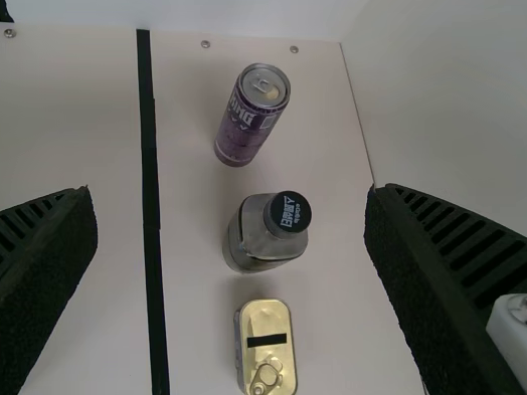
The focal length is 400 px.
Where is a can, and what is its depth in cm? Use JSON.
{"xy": [259, 99], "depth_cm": 39.4}
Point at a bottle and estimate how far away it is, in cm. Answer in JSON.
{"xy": [266, 237], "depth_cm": 35.6}
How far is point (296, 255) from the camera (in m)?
0.373
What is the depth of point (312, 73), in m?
0.616
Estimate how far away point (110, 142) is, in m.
0.492
